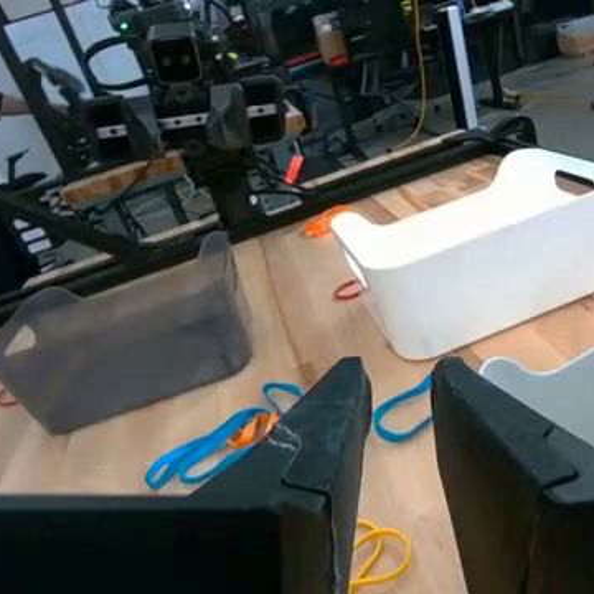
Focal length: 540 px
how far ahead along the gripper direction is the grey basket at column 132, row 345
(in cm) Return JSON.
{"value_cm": 26.5}
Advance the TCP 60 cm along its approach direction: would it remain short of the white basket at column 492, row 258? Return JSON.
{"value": false}
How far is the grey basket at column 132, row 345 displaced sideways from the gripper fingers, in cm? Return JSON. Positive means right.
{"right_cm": -17.9}
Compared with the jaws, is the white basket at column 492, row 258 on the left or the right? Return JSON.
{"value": "right"}
